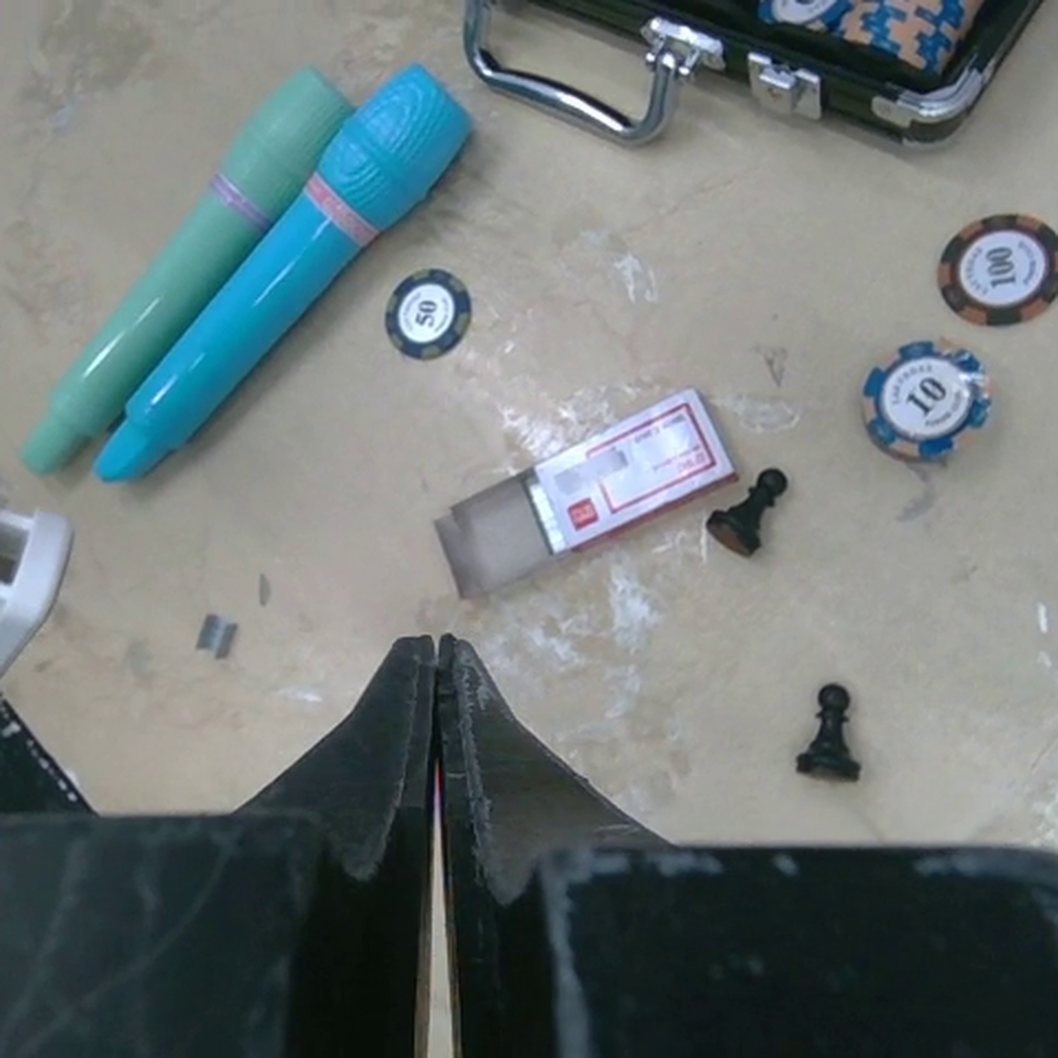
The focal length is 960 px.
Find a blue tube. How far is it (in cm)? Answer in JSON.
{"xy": [391, 153], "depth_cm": 39.2}
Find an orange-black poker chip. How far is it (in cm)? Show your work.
Pixel: (1008, 254)
Edges: (960, 313), (1047, 226)
Size in pixels = √((1047 - 960)² + (313 - 226)²) = 123 px
True size ≈ 4.0 cm
Distance = focal length · true size / size in pixels = 960 · 4.0 / 123 = 31.2 cm
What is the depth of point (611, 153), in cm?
39.6
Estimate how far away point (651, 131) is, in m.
0.376
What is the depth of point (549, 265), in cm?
40.0
